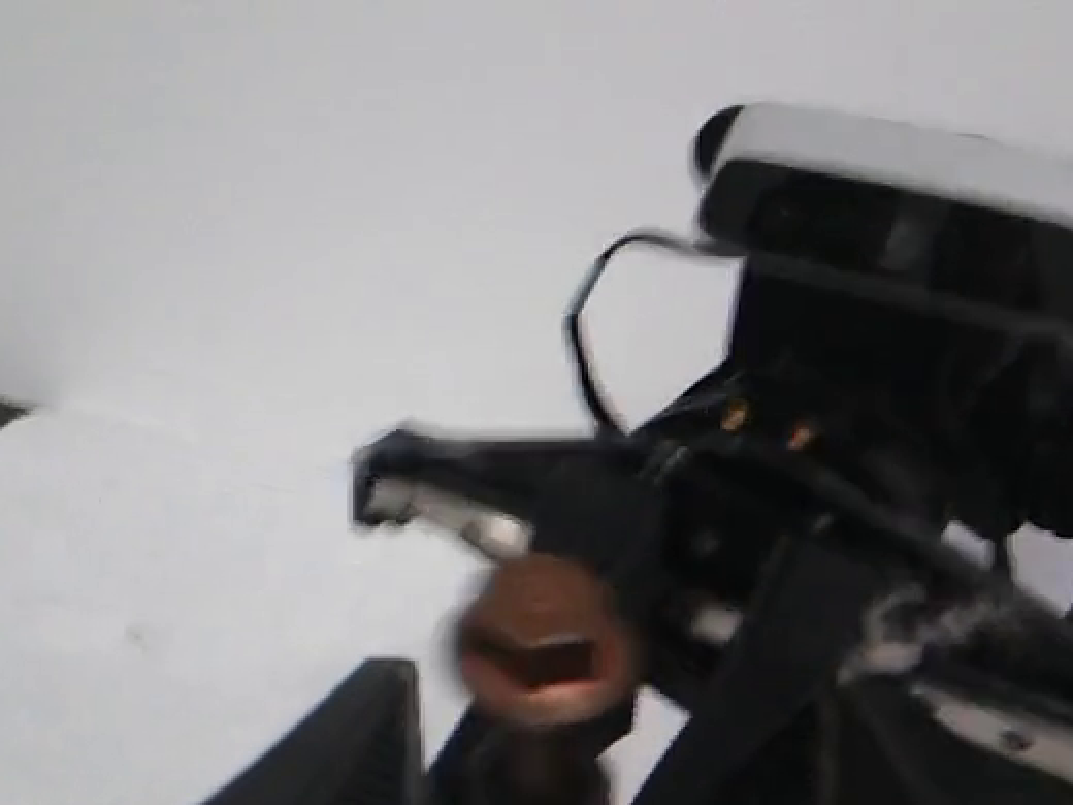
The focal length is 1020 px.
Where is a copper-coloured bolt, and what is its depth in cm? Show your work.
Pixel: (545, 655)
Opposite edges: (513, 560), (567, 722)
Size in the image = √((567 − 513)² + (722 − 560)²) = 171 px
True size ≈ 1.7 cm
Depth = focal length × true size ÷ size in the image = 1020 × 1.7 ÷ 171 = 10.1 cm
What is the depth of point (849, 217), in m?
0.183
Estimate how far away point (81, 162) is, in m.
0.624
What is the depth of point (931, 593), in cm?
15.4
